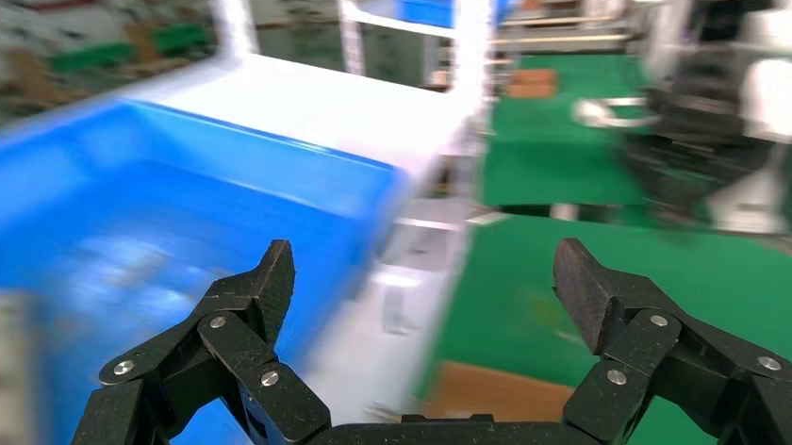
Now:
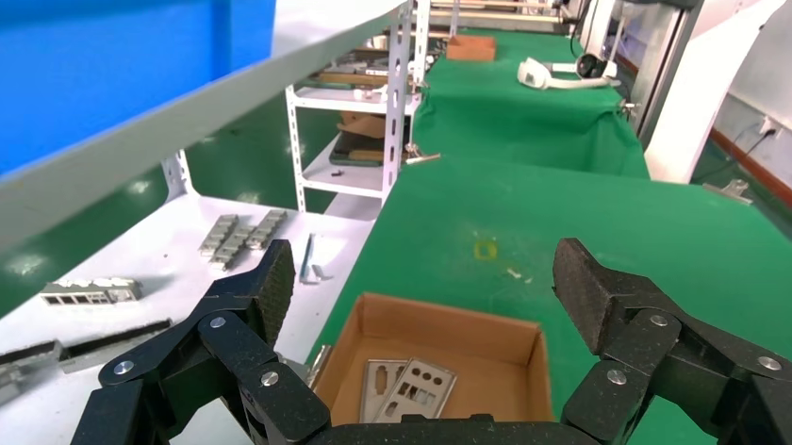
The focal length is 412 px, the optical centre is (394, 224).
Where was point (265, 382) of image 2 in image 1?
on the gripper
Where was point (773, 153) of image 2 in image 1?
out of view
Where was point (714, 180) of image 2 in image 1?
out of view
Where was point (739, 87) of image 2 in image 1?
out of view
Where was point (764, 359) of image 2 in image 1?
on the gripper
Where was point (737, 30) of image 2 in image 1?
out of view
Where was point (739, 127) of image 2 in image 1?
out of view
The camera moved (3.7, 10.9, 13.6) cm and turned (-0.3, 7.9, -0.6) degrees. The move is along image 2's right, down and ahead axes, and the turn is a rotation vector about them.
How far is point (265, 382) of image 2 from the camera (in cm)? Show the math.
In image 1: it moves with the camera, so can't triangulate
Depth by eye ~ 8.6 cm
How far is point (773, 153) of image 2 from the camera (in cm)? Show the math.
In image 1: out of view, so can't triangulate
Depth by eye ~ 258.8 cm
